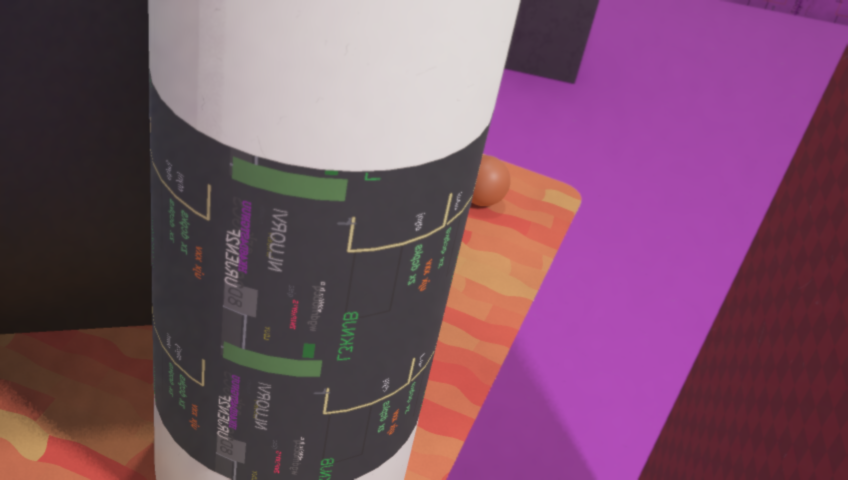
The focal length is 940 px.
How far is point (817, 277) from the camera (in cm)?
78.7
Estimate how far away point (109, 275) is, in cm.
35.6
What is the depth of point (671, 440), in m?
1.098
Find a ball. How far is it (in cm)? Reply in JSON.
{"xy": [491, 182], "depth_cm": 46.4}
